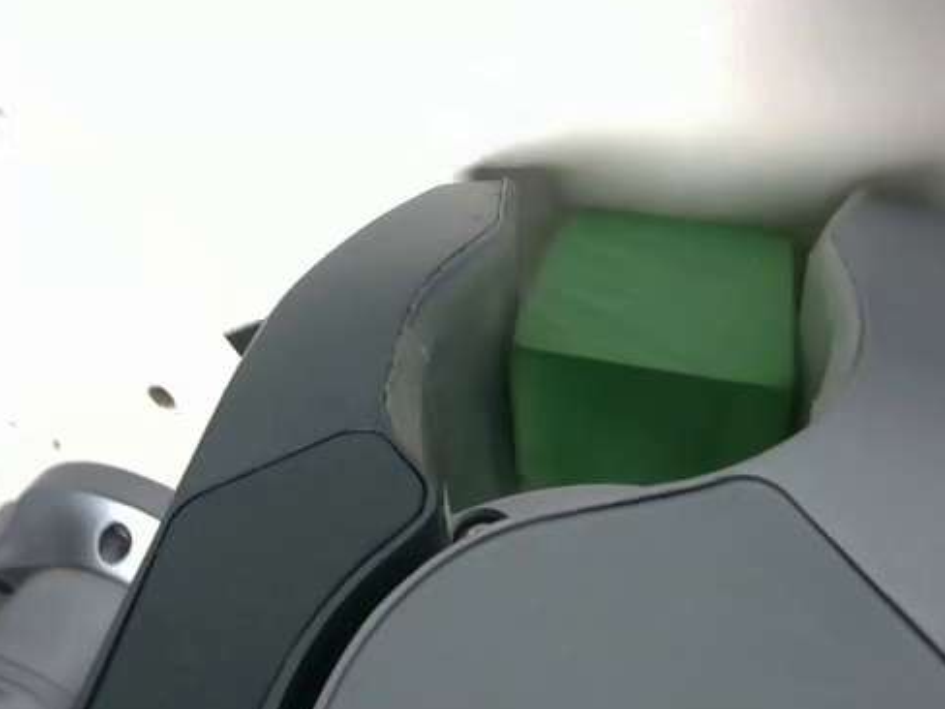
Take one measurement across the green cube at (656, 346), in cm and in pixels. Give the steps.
True size ≈ 3.9 cm
Endpoints: (513, 352), (796, 342)
Apparent size = √((796 - 513)² + (352 - 342)²) = 283 px
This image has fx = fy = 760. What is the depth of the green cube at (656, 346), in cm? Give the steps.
Distance from the camera = focal length × true size / apparent size = 760 × 3.9 / 283 = 10.5 cm
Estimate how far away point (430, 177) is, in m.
0.145
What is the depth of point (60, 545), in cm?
24.2
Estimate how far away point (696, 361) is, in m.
0.103
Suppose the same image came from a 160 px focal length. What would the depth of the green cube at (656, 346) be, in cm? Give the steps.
Distance from the camera = focal length × true size / apparent size = 160 × 3.9 / 283 = 2.2 cm
